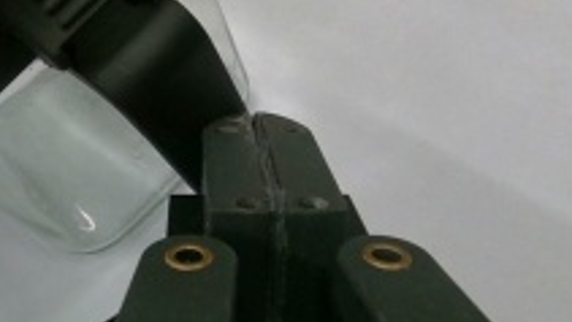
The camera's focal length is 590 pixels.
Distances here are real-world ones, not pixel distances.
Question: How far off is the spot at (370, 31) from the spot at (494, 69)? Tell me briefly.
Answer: About 35 millimeters, straight-line.

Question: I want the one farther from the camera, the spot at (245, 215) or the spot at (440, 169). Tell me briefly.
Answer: The more distant is the spot at (440, 169).

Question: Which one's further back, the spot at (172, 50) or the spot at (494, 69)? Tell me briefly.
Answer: The spot at (494, 69), by depth.

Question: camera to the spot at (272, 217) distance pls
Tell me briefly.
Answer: 76 millimeters, roughly.

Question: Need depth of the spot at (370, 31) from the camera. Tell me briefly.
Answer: It's 173 millimeters away.

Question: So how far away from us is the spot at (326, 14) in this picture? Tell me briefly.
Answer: That's 179 millimeters.

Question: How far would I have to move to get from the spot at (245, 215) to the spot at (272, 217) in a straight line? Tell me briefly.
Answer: Around 4 millimeters, point to point.

